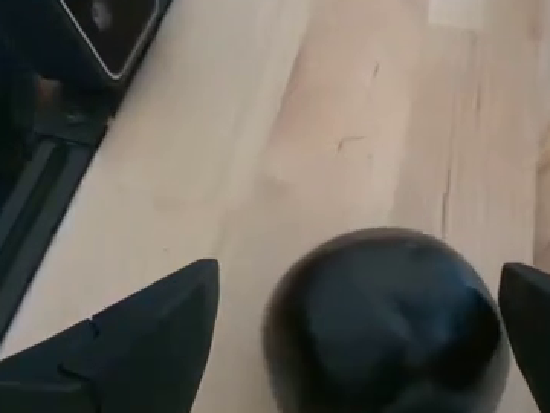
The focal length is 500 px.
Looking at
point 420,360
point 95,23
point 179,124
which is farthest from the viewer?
point 179,124

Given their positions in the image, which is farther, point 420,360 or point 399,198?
point 399,198

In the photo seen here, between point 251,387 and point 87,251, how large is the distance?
0.07 m

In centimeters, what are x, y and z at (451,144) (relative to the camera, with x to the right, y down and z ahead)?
(6.2, -2.2, 16.8)

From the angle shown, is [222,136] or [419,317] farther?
[222,136]

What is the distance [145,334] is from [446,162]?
0.415ft

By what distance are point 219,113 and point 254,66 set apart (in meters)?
0.03

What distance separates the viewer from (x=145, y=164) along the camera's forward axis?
0.17 m

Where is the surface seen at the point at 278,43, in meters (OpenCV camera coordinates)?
(0.002, -0.064, 0.193)

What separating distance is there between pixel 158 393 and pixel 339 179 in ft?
0.35

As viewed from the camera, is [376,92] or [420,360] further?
[376,92]

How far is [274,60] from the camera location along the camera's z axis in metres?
0.19

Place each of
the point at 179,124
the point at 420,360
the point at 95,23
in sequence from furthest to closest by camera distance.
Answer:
the point at 179,124 → the point at 95,23 → the point at 420,360

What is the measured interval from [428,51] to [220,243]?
108mm

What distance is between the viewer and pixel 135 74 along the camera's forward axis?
191 mm

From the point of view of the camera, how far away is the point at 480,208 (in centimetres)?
15.8

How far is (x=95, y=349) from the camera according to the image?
66mm

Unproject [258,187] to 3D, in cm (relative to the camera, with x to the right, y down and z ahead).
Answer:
(-0.5, -0.6, 16.7)

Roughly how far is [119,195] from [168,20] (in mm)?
78

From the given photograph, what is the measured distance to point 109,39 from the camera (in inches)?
6.59

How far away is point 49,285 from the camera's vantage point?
159mm

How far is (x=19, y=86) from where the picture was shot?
0.623 feet

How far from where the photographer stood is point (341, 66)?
0.610 feet
